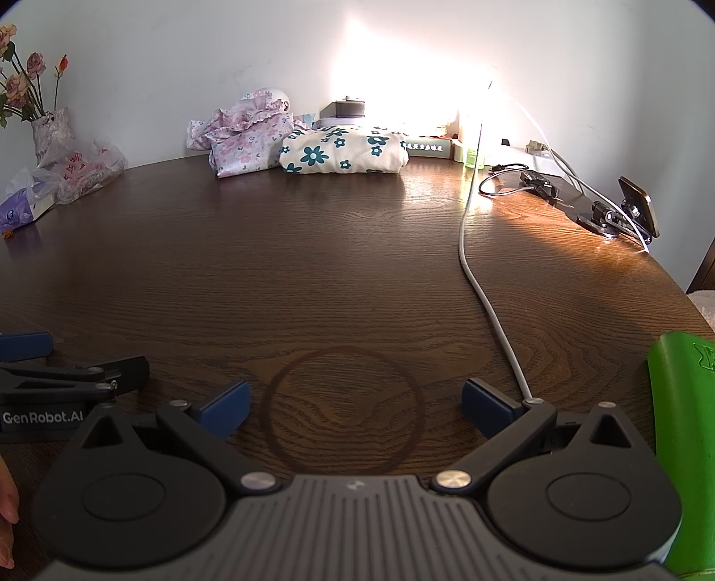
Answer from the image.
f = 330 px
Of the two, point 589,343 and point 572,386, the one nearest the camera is point 572,386.
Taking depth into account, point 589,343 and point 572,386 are 47 millimetres apart.
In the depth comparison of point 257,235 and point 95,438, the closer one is point 95,438.
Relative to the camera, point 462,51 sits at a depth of 474 millimetres.
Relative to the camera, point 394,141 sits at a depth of 405 millimetres.
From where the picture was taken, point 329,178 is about 424 millimetres away.
